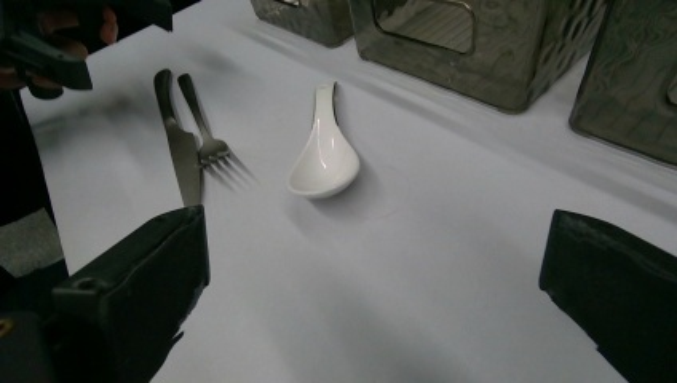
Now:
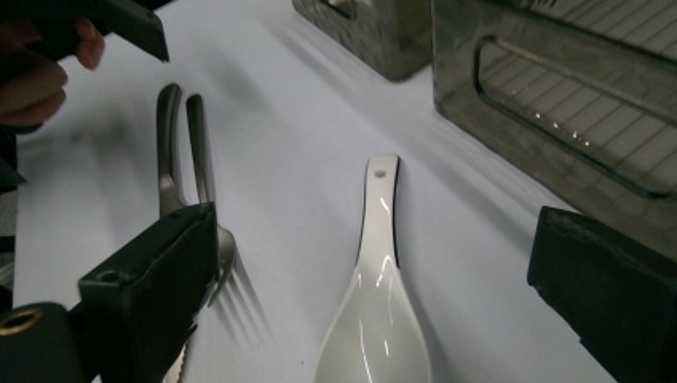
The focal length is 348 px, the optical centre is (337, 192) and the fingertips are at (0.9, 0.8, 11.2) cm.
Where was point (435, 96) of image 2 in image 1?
[357, 48]
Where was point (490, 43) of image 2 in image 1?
out of view
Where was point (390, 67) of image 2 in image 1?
[327, 37]
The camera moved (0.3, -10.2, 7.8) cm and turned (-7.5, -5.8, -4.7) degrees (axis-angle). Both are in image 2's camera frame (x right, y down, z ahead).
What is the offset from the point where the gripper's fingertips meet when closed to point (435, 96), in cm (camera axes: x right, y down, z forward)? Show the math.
Match in image 1: (357, 48)
Lens distortion: small
Without the rotation = (357, 48) rotated by (7.5, 5.8, 4.7) degrees = (410, -7)
Shift in y = -7 - 96 = -103 px
Pixels from centre = -7 - 192 = -199 px
Depth = (focal length · move down - pixels from centre · move ahead) / shift = (348 · (-10.2) - (-199) · 7.8) / (-103) = (-3549.6 - (-1552.2)) / (-103) = -1997.4 / (-103) = 19.4 cm
Right of the camera = (x - centre x) · depth / focal length = (435 - 337) · 19.4 / 348 = 5.5 cm
Down from the camera = (y - centre y) · depth / focal length = (96 - 192) · 19.4 / 348 = -5.4 cm
From the fingertips = (right, down, depth) - fingertips = (5.5, -5.4, 19.4) - (0.9, 0.8, 11.2) = (4.6, -6.2, 8.2) cm
Between the fingers? no
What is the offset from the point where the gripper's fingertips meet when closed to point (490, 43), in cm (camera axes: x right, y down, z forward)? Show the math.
Match in image 1: out of view, so can't triangulate
Depth by eye ≈ 12.9 cm
Right of the camera = (x - centre x) · depth / focal length = (490 - 337) · 12.9 / 348 = 5.7 cm
Down from the camera = (y - centre y) · depth / focal length = (43 - 192) · 12.9 / 348 = -5.5 cm
From the fingertips = (right, down, depth) - fingertips = (5.7, -5.5, 12.9) - (0.9, 0.8, 11.2) = (4.8, -6.3, 1.7) cm
Between the fingers? no
